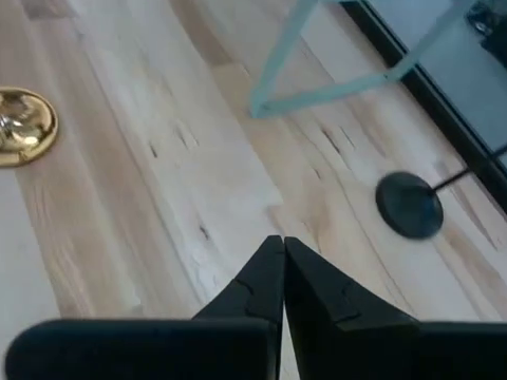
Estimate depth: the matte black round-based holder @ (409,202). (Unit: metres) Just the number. 0.307
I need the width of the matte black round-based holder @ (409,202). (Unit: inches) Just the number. 2.6
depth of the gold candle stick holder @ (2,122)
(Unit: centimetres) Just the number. 22.7
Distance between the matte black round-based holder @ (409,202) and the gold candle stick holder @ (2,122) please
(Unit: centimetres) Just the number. 32.2
